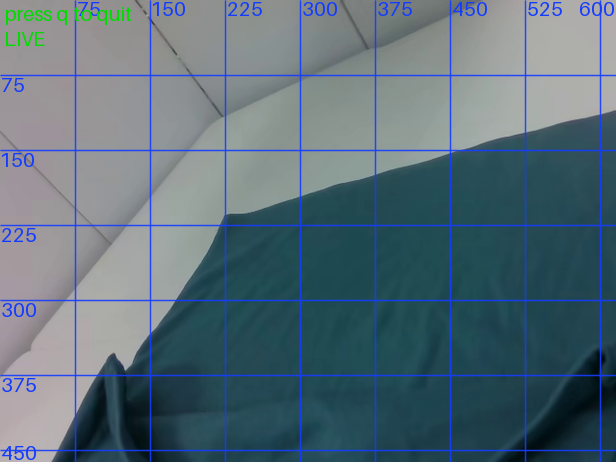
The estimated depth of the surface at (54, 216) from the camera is 93 cm.
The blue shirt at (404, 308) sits 44 cm from the camera.
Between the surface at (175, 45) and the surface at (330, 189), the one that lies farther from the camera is the surface at (175, 45).
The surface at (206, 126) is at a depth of 119 cm.
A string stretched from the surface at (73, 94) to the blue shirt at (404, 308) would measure 77 cm.
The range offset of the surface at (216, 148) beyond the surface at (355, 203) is 45 cm.
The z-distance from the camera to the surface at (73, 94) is 98 cm.
